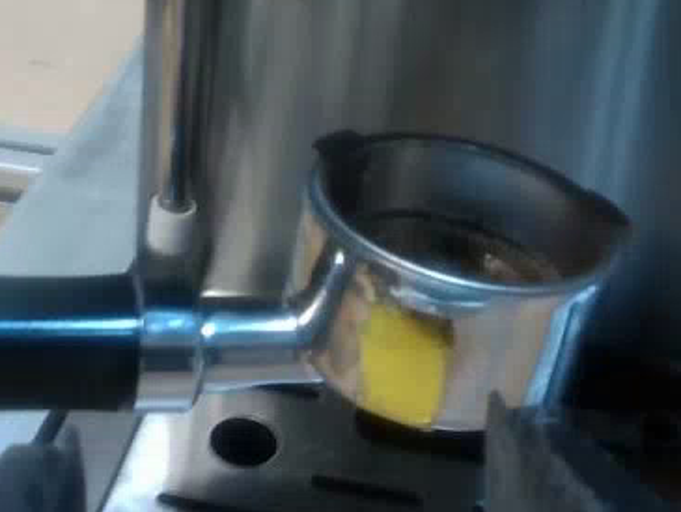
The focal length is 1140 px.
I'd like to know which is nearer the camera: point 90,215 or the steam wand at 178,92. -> steam wand at 178,92
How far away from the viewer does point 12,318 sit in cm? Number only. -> 19.8
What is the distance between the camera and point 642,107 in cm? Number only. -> 30.7
